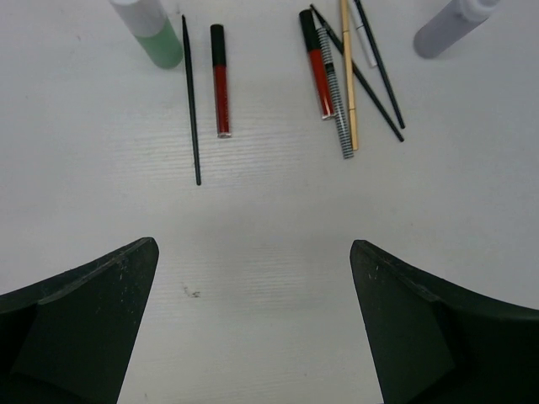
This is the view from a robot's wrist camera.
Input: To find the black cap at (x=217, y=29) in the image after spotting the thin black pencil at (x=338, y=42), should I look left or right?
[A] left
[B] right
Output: [A]
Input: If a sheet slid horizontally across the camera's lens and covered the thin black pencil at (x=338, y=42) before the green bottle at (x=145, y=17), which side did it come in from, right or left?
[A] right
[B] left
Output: [A]
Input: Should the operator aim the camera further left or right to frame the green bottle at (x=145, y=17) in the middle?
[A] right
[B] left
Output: [B]
